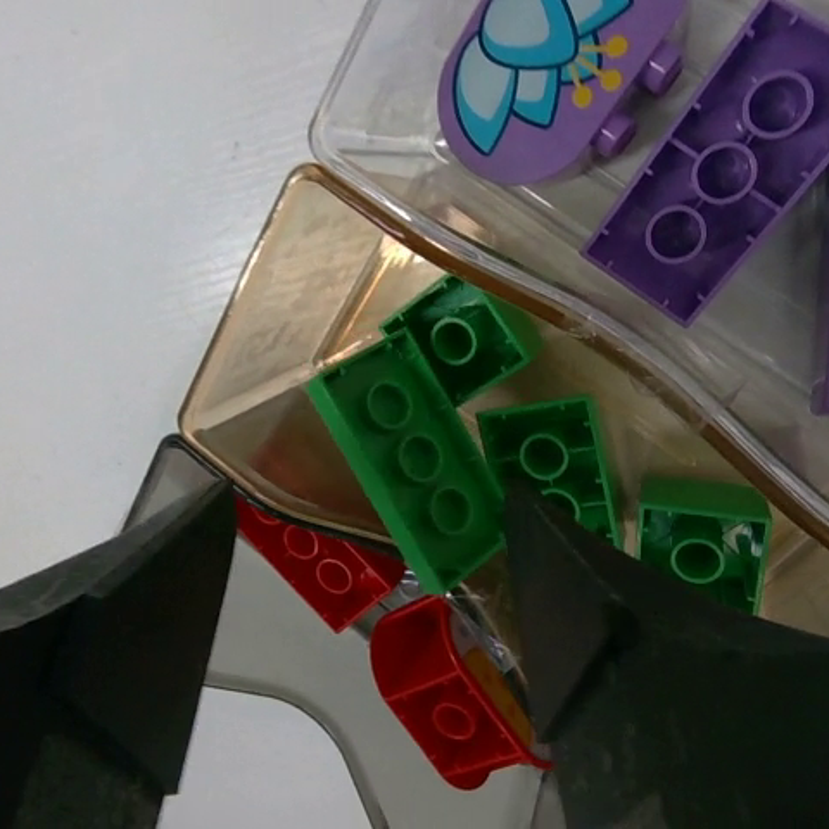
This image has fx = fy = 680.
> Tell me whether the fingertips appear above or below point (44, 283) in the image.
below
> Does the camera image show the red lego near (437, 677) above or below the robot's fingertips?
below
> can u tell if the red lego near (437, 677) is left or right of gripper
right
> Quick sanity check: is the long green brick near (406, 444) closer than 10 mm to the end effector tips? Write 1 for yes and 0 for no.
0
